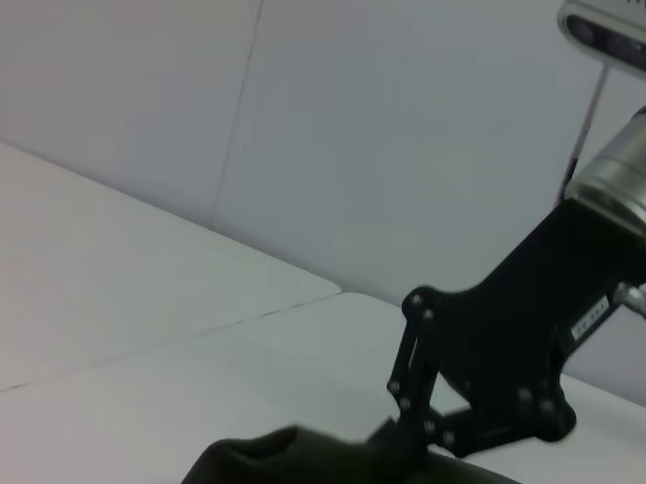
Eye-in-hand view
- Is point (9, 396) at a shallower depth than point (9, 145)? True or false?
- True.
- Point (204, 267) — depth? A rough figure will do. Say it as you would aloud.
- Eight hundred thirty-seven millimetres.
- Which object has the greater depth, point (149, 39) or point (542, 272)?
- Point (149, 39).
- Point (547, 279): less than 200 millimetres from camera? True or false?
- False.
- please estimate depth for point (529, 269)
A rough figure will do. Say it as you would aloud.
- Three hundred seventy-three millimetres.
